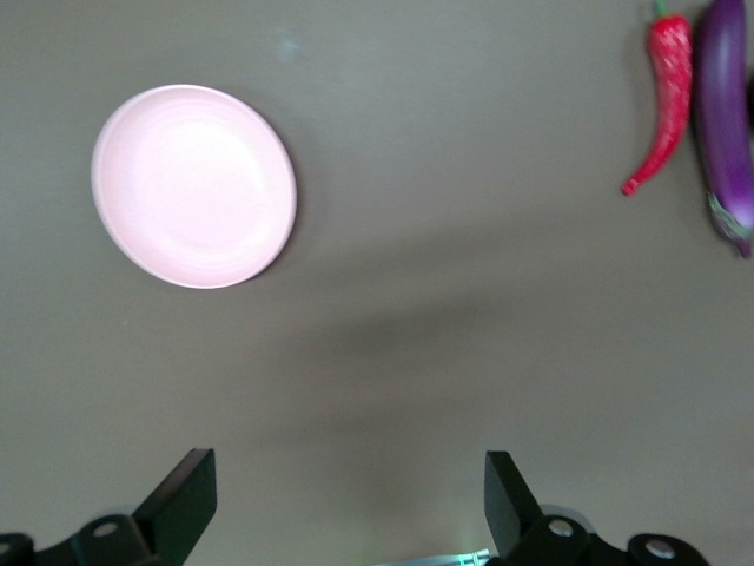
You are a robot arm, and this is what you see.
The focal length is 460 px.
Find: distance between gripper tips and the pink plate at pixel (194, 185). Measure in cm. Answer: roughly 39 cm
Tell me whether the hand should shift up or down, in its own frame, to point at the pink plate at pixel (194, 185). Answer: up
